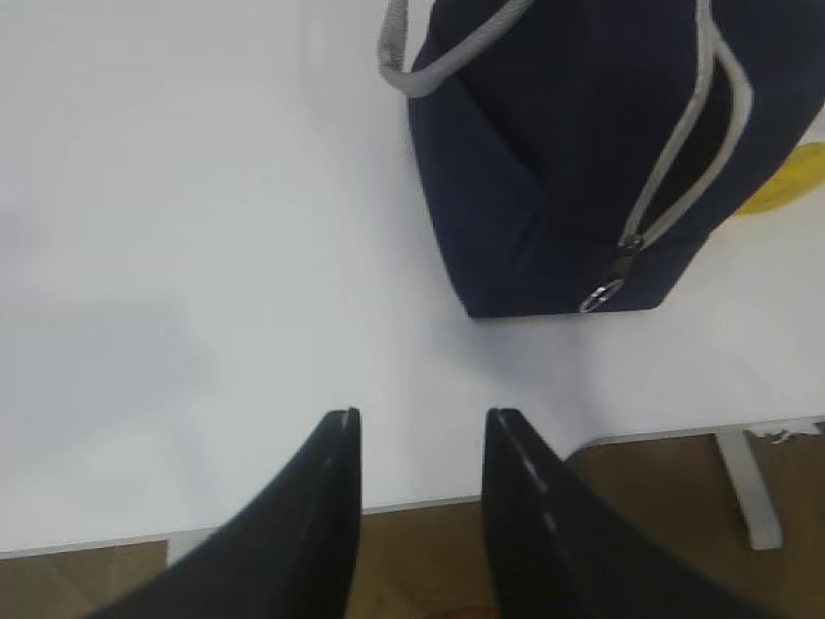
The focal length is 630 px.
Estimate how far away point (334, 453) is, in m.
0.097
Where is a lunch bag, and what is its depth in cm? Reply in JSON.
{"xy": [592, 142], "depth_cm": 29.9}
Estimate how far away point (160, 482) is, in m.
0.340
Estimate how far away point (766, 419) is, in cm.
41.7
